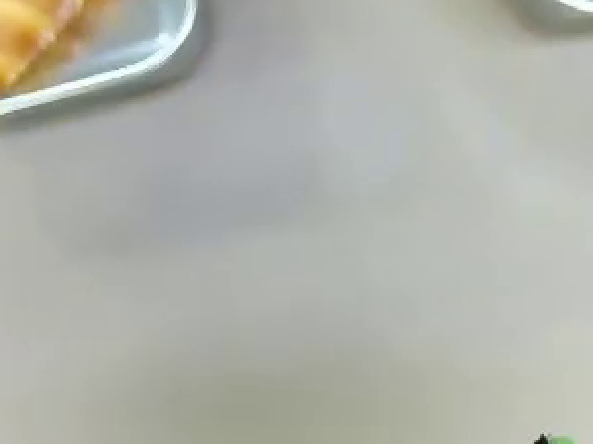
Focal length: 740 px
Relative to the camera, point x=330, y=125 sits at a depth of 12.0 in.
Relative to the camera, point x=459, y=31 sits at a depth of 11.7 in.
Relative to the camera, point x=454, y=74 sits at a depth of 11.7 in.
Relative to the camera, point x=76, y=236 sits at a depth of 12.4 in.
